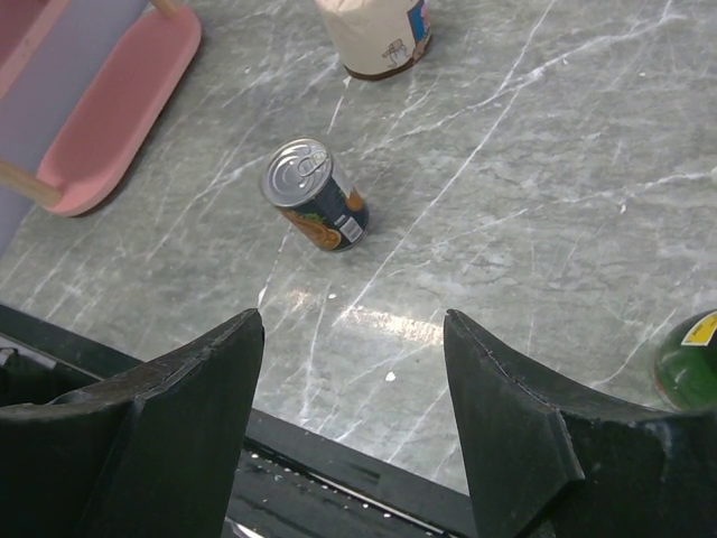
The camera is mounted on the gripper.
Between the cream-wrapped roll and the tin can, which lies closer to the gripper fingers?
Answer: the tin can
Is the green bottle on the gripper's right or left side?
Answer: right
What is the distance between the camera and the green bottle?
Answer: ~285 millimetres
